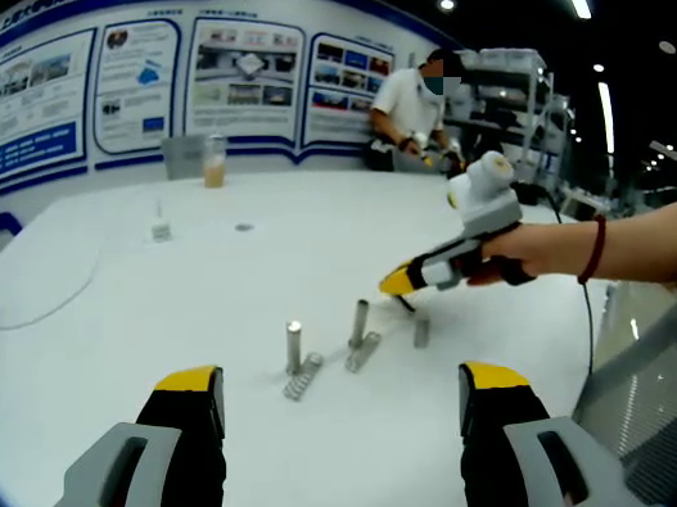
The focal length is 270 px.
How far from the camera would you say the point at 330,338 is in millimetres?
289

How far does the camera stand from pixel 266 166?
7.274 feet

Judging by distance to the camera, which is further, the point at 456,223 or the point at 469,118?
the point at 469,118

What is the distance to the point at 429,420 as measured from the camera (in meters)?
0.198

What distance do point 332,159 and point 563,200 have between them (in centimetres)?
379.0

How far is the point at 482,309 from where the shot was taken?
35.1cm

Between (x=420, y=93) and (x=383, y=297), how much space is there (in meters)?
1.468

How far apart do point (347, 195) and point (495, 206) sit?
2.146 ft

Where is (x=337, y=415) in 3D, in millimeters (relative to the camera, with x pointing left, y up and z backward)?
(1, -137, -201)

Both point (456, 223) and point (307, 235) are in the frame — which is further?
point (456, 223)

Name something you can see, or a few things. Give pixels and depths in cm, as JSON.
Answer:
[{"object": "pins", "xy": [294, 347], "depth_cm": 22.2}]

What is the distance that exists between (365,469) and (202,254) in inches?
15.45

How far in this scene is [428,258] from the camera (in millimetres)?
313

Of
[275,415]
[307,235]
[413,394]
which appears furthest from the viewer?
[307,235]

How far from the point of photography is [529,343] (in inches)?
11.20

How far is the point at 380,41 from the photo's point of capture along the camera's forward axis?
2.120m

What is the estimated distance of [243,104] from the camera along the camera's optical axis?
1839 mm

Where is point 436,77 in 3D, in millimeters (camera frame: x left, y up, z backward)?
(-553, 979, -1225)
